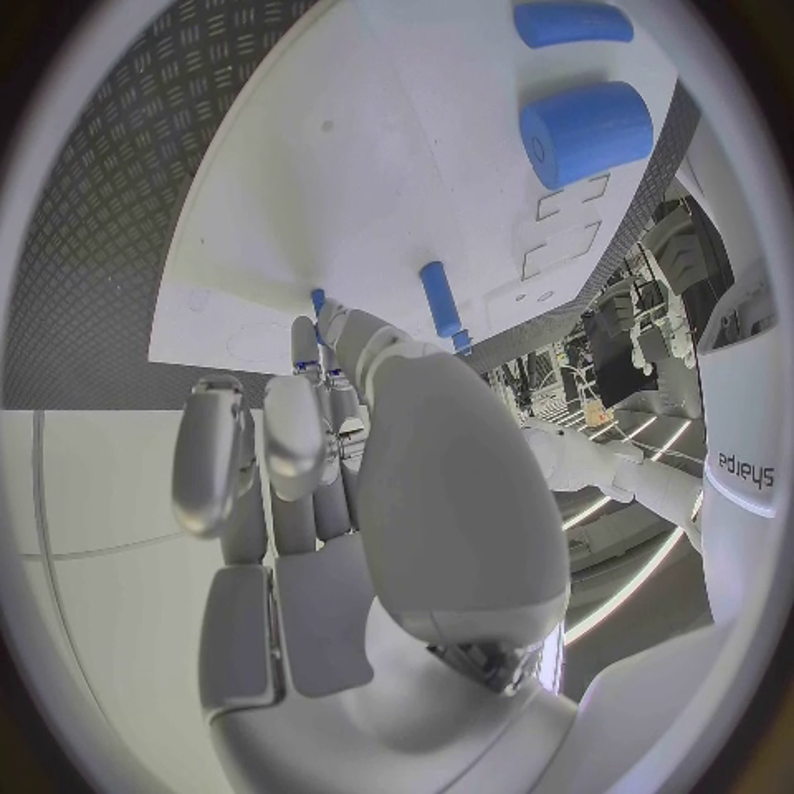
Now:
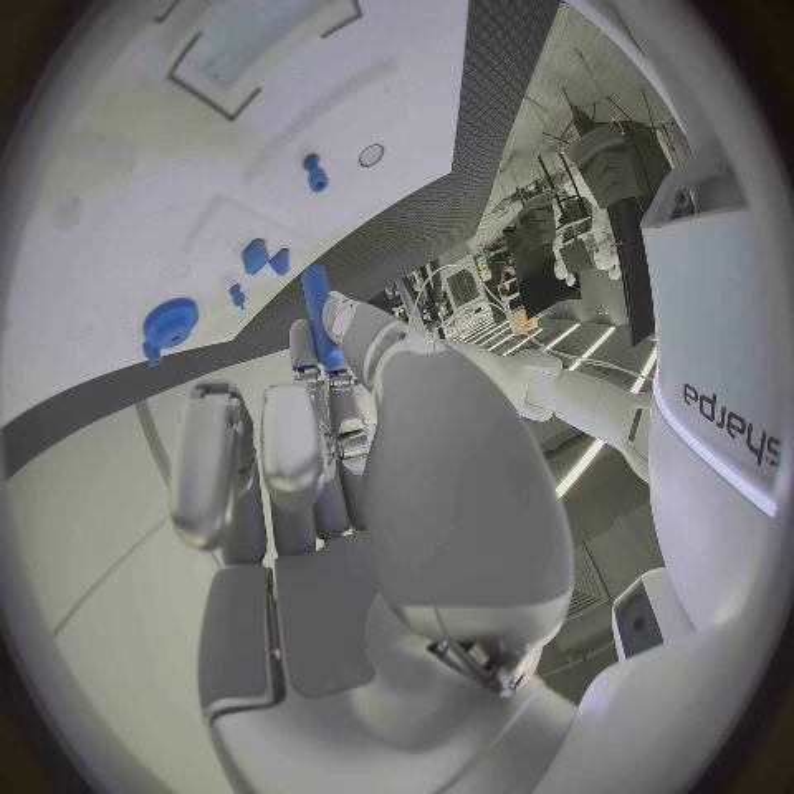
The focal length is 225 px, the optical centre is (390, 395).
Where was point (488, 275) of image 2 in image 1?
[565, 361]
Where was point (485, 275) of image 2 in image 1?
[562, 360]
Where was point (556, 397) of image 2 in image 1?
[638, 482]
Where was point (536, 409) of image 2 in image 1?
[620, 491]
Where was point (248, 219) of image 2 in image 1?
[472, 315]
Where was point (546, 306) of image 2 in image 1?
[623, 397]
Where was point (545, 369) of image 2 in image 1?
[630, 457]
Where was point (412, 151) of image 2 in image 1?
[564, 291]
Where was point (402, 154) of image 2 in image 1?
[559, 293]
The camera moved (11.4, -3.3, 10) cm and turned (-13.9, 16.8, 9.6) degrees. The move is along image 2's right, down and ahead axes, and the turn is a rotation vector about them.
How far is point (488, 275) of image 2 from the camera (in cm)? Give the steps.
In image 1: (565, 361)
Lens distortion: too large to triangulate
Depth: about 276.2 cm
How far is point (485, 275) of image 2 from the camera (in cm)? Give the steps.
In image 1: (562, 360)
Lens distortion: too large to triangulate
Depth: about 278.4 cm
